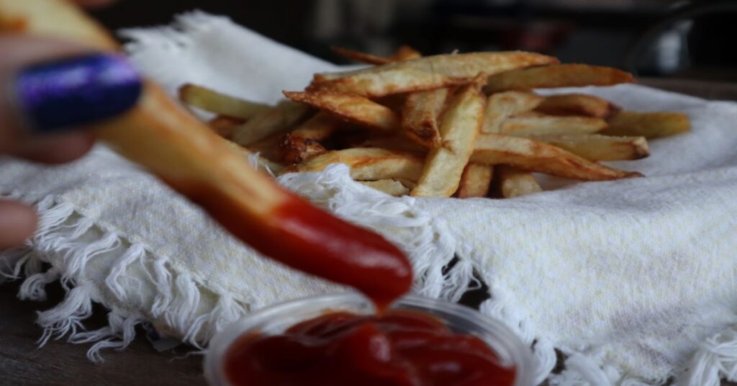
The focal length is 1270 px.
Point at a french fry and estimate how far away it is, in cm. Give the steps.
Location: (425, 73)
Opposite edges: (308, 89), (553, 58)
Apparent size = sqrt((553 - 308)^2 + (89 - 58)^2) = 247 px
Physical size ≈ 8.0 cm
Depth = focal length * physical size / apparent size = 1270 * 8.0 / 247 = 41.1 cm
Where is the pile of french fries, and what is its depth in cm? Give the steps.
Location: (445, 124)
Opposite edges: (183, 101), (688, 127)
Apparent size = sqrt((688 - 183)^2 + (127 - 101)^2) = 506 px
Physical size ≈ 16.3 cm
Depth = focal length * physical size / apparent size = 1270 * 16.3 / 506 = 40.9 cm
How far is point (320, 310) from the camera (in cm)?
29.8
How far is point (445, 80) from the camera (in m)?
0.415
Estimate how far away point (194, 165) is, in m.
0.230
